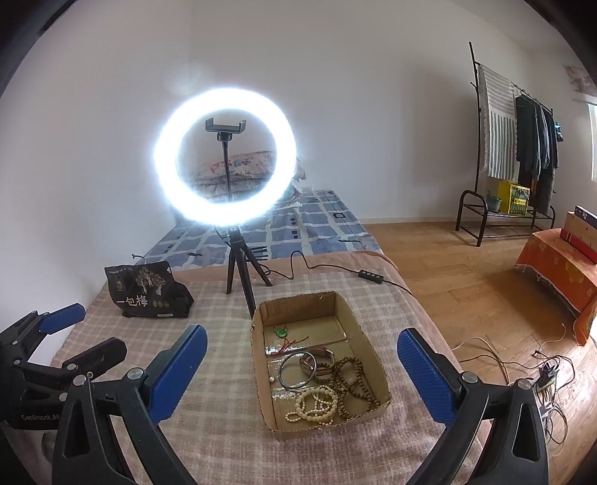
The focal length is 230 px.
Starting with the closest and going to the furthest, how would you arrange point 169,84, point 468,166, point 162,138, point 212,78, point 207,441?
point 207,441
point 162,138
point 169,84
point 212,78
point 468,166

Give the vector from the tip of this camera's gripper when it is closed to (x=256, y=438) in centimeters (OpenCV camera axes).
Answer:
(-6.4, 22.1, 12.2)

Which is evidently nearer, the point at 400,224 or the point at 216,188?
the point at 216,188

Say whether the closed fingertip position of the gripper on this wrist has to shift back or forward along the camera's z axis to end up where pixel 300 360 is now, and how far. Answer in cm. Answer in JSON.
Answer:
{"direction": "forward", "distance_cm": 22.7}

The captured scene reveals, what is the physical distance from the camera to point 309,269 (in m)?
0.655

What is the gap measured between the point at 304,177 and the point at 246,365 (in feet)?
3.447

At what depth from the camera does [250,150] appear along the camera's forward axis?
1.492 meters

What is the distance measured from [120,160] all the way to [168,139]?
0.675 metres

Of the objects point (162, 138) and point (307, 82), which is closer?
point (162, 138)

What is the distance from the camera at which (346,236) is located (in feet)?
2.905

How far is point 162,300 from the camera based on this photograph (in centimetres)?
46.8

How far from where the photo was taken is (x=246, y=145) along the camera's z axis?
4.831 feet

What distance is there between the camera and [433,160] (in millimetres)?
1582

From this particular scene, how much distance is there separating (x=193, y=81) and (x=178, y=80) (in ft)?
0.664

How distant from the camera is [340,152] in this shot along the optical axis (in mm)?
1563

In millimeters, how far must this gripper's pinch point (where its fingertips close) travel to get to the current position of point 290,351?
296

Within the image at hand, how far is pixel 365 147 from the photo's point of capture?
1.548 metres

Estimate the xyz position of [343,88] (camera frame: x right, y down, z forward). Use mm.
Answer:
(312, -1243, 1316)

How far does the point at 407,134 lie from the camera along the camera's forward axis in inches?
58.42

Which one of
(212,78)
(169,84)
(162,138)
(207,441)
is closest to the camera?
(207,441)

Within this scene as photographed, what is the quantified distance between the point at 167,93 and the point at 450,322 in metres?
1.947

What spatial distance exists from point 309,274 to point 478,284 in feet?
3.434

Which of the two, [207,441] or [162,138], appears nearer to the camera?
[207,441]

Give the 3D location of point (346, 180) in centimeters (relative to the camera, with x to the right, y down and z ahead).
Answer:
(35.3, -61.2, 167.4)

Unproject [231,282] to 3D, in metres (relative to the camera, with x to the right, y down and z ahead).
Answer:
(-0.176, 0.059, 0.569)

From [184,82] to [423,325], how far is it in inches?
75.01

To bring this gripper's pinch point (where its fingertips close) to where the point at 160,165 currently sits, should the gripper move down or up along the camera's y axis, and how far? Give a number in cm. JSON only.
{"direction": "up", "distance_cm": 20.6}
